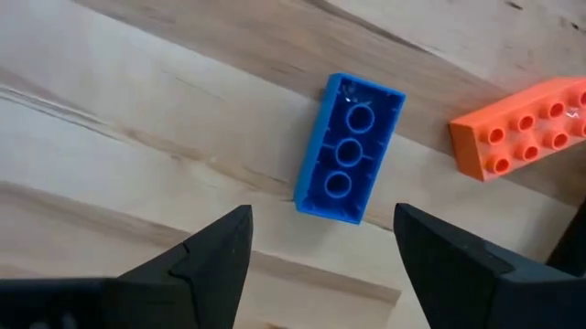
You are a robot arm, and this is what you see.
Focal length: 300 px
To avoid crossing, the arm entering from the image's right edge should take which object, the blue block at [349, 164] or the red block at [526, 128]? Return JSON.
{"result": "the red block"}

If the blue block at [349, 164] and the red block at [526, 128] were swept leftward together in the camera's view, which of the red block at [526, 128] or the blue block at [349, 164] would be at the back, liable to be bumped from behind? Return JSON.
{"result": "the red block"}

